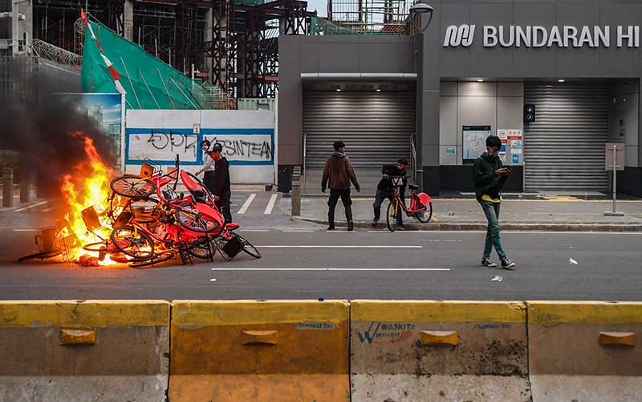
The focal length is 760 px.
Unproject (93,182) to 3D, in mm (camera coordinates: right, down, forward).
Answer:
(-3414, -271, 11375)

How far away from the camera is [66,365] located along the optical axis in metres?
5.16

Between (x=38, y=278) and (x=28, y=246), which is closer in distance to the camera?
(x=38, y=278)

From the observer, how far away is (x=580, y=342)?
5258mm

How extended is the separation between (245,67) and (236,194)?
33708 mm

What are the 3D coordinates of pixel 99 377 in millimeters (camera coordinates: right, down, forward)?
(-1513, 1205, 5188)

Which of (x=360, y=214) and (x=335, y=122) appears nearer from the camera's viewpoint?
(x=360, y=214)

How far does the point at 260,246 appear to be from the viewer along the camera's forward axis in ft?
44.5

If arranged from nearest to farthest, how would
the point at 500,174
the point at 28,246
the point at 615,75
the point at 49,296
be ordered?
1. the point at 49,296
2. the point at 500,174
3. the point at 28,246
4. the point at 615,75

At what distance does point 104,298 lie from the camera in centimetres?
851

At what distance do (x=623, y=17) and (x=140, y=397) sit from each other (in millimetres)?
22412

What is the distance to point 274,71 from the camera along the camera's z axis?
60.8 m

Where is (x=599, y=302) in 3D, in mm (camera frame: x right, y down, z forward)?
(1962, 714, 5332)

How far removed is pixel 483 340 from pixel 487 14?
19967mm

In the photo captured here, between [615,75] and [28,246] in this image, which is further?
[615,75]

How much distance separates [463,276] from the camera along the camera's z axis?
10.4 m

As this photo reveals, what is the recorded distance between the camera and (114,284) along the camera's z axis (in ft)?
31.3

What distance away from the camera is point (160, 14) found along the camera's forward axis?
5234 centimetres

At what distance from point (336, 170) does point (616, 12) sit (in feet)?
42.4

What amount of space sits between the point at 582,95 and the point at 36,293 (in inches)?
829

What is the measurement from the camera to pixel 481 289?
939 centimetres

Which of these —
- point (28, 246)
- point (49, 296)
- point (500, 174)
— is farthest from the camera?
point (28, 246)

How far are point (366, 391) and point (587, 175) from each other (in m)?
22.3
